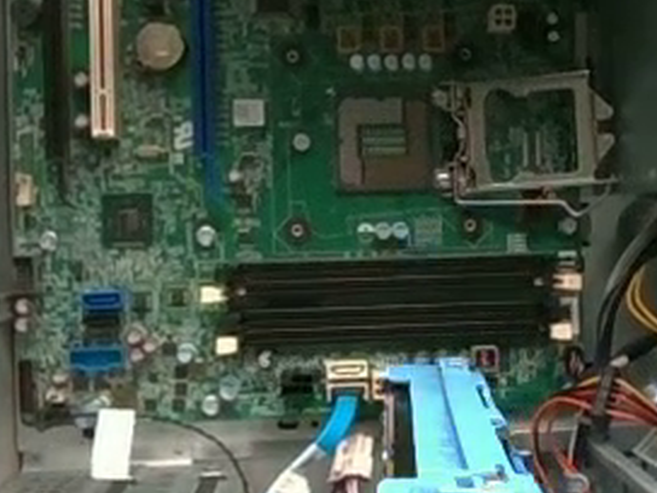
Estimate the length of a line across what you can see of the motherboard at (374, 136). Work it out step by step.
Physical size: about 24.3 cm
Opposite edges: (13, 136), (595, 136)
Apparent size = 595 - 13 = 582 px
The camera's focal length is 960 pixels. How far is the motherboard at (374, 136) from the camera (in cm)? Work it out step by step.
Depth = focal length * physical size / apparent size = 960 * 24.3 / 582 = 40.1 cm
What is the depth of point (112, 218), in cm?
40.2
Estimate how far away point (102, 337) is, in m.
0.401
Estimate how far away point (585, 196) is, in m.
0.422
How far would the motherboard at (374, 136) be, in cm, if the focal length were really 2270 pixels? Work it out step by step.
Depth = focal length * physical size / apparent size = 2270 * 24.3 / 582 = 94.8 cm
